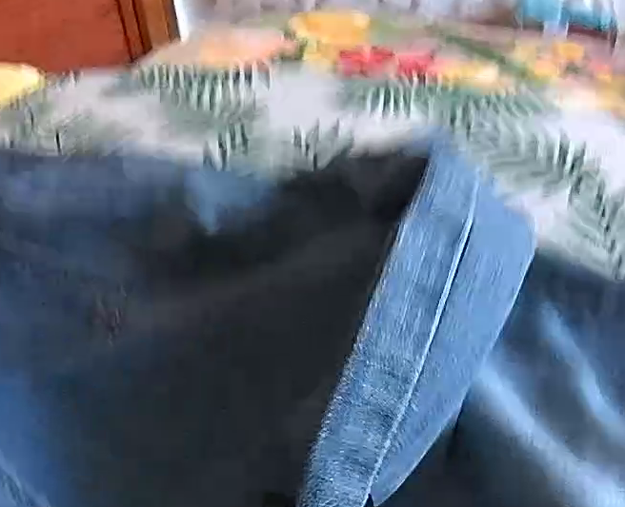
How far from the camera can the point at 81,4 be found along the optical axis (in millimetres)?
1058

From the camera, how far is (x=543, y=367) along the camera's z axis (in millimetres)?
215

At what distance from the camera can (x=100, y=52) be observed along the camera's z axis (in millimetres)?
1131

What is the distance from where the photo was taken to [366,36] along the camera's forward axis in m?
1.245

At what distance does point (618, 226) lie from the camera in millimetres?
304

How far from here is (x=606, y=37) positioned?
5.251 feet

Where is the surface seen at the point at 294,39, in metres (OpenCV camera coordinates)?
(-0.037, -0.464, 1.230)

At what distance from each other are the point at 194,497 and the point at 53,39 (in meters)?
1.084

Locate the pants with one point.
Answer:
(130, 380)

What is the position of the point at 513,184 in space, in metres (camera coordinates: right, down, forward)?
(0.118, -0.045, 0.343)

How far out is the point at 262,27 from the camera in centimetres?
132.5

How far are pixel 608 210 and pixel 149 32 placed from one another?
3.912 ft

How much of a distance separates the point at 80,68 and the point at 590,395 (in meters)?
1.126

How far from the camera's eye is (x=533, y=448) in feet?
0.567
